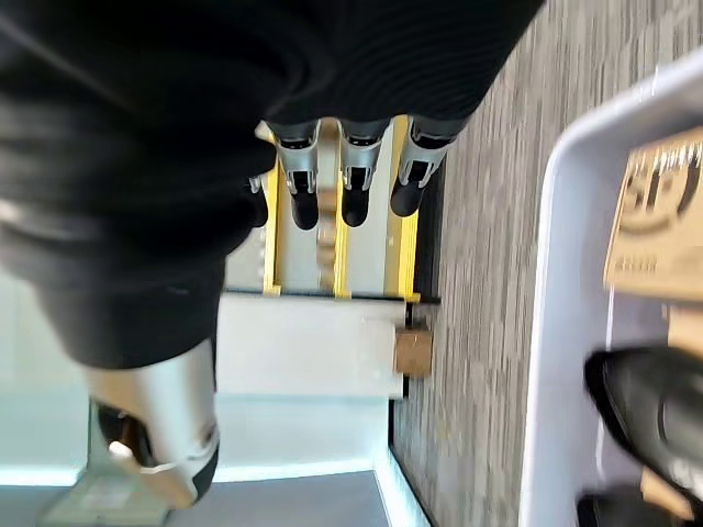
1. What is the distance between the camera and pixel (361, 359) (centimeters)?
191.3 cm
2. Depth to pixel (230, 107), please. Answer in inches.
2.4 in
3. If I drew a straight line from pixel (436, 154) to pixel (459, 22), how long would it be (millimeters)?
67 mm
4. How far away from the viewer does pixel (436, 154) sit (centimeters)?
14.1 cm
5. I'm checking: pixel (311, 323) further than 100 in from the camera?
no
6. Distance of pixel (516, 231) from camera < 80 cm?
no
